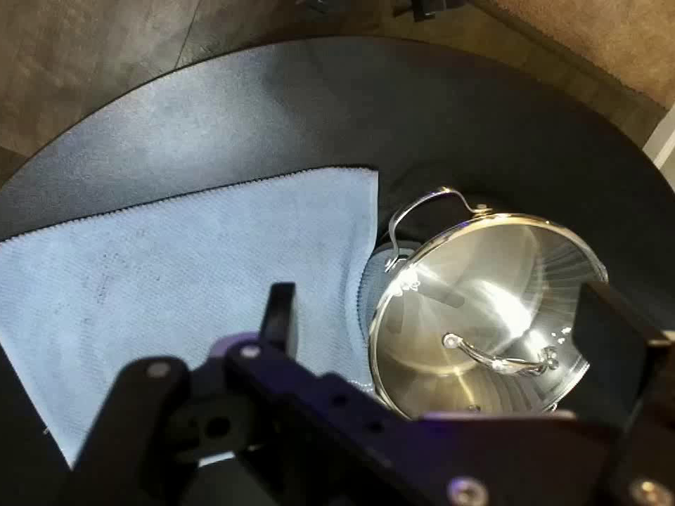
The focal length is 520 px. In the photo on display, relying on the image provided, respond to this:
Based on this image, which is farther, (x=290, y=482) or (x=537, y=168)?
(x=537, y=168)

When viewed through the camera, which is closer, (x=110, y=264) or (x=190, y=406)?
(x=190, y=406)

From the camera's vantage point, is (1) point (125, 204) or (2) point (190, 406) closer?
(2) point (190, 406)

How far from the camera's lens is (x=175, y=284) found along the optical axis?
554 mm

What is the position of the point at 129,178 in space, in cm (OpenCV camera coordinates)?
(-20.6, -7.3, 51.2)

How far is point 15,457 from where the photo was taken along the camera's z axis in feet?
1.980

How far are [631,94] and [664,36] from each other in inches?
6.11

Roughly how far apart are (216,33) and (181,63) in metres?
0.105

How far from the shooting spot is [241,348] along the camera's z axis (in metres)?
0.115

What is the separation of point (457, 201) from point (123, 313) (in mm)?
373

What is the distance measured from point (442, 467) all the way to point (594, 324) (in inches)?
3.81

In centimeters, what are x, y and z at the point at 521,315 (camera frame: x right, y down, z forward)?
(22.8, 7.7, 63.9)

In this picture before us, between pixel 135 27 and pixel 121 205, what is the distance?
0.788 metres

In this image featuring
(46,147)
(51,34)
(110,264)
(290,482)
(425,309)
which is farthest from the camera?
(51,34)

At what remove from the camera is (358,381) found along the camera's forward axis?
2.095ft

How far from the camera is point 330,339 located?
1.996ft

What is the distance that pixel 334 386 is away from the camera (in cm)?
9.5

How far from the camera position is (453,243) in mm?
590

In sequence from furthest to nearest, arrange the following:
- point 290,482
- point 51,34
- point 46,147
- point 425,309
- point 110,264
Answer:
point 51,34 > point 425,309 > point 110,264 > point 46,147 > point 290,482

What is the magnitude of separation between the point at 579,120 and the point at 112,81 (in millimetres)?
1014

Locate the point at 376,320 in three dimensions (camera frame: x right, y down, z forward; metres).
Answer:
(0.037, 0.063, 0.483)

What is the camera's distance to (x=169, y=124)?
0.500 meters

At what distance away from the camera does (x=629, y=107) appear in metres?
1.399
